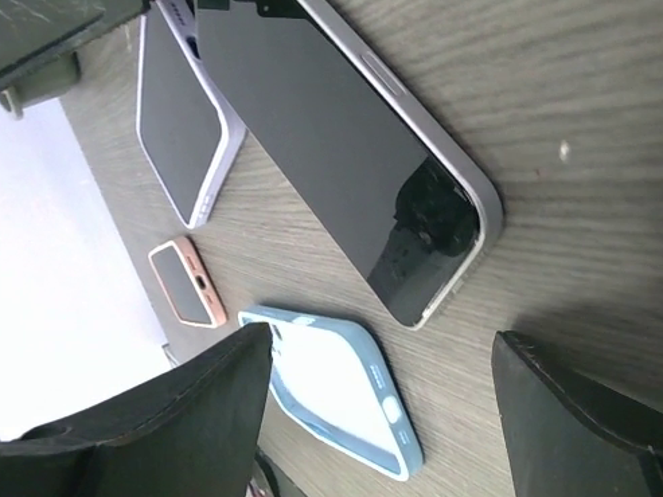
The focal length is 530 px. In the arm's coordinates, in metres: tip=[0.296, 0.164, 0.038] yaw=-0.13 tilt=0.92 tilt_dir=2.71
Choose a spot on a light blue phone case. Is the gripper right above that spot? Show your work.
Light blue phone case: at (330, 360)
Where the gripper would land: (434, 311)
Gap right in the picture ≈ -0.073 m
Gap up in the picture ≈ -0.081 m
Picture right, in the arm's axes = (cos(yaw), sin(yaw)) = (cos(-0.13), sin(-0.13)) = (0.992, -0.130)
Picture up, in the arm's axes = (-sin(yaw), cos(yaw)) = (0.130, 0.992)
Move = gap right × picture right + gap up × picture up = -0.073 × (0.992, -0.130) + (-0.081) × (0.130, 0.992) = (-0.083, -0.071) m
Goal = tip + move = (0.296, 0.164) + (-0.083, -0.071) = (0.213, 0.093) m
Length of the move = √((-0.083)² + (-0.071)²) = 0.109 m
Lined up (within 0.02 m)? 0.109 ≥ 0.02, so no
